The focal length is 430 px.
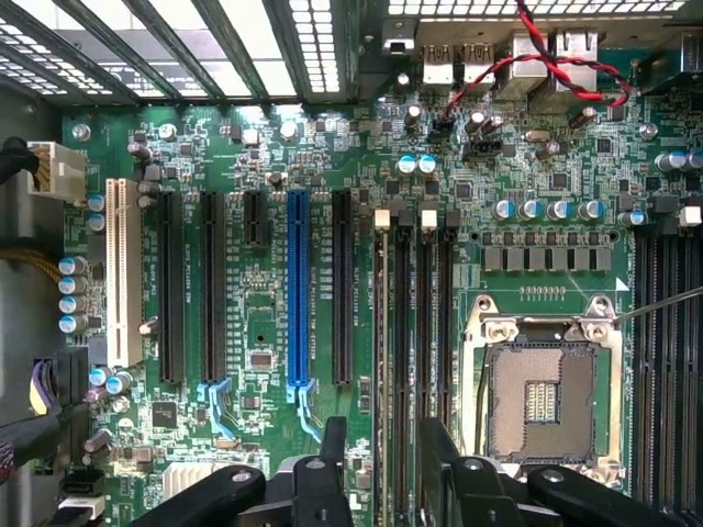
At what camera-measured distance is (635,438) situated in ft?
0.680

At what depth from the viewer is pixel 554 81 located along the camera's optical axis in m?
0.176

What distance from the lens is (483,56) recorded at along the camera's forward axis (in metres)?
0.189

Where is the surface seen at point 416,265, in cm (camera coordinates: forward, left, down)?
(20.6, -3.1, -0.2)

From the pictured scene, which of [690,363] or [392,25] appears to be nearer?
[392,25]

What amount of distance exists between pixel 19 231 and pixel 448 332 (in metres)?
0.201

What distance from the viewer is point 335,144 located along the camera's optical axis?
0.207 meters

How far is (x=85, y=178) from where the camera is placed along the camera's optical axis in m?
0.206

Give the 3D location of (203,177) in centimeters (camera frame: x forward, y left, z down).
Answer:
(20.8, 7.1, -4.4)

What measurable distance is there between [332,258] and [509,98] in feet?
0.371

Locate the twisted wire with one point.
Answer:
[535, 37]

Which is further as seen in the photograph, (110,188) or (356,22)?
(110,188)

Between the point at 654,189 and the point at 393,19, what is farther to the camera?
the point at 654,189

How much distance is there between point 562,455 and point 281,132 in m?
0.206

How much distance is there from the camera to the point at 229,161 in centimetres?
20.8

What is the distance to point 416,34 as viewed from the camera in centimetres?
17.9

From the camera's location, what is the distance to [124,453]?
210mm

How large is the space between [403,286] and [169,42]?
0.449 ft
